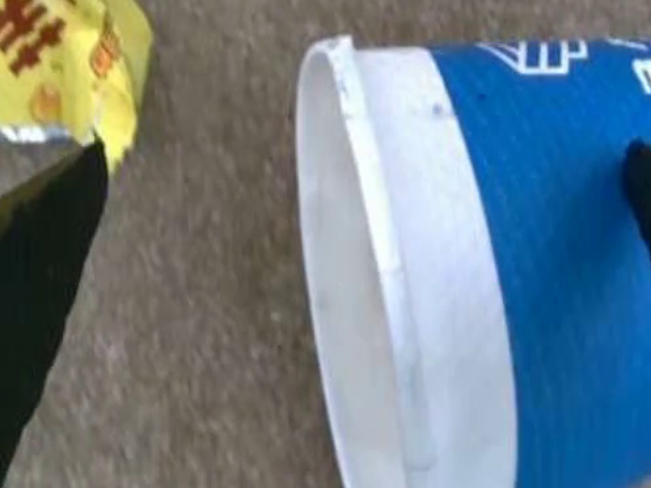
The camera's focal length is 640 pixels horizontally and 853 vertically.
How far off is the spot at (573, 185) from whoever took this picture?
Approximately 11.8 cm
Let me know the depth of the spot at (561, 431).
Approximately 11.6 cm
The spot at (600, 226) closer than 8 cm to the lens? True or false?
False
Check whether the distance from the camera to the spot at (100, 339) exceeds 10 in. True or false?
False
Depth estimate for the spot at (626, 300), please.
Approximately 11.8 cm
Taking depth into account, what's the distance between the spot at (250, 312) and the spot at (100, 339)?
Approximately 3.9 cm
